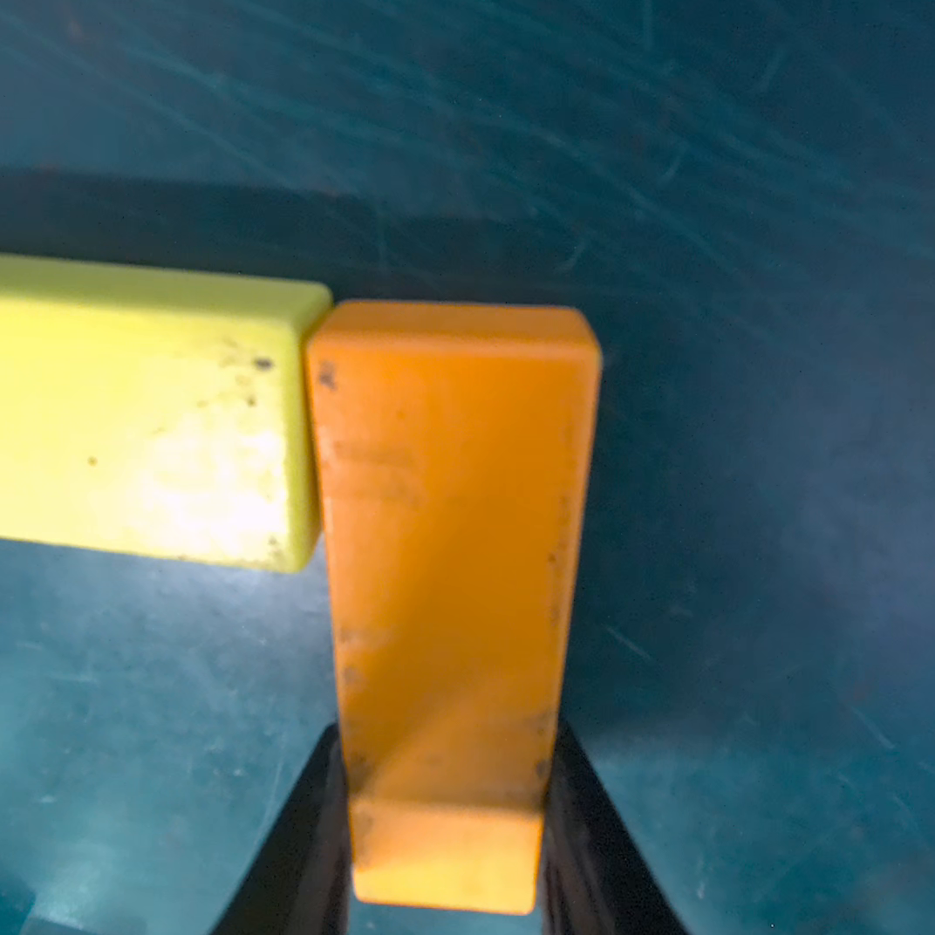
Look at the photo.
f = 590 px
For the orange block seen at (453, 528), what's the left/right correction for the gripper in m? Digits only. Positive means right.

0.002

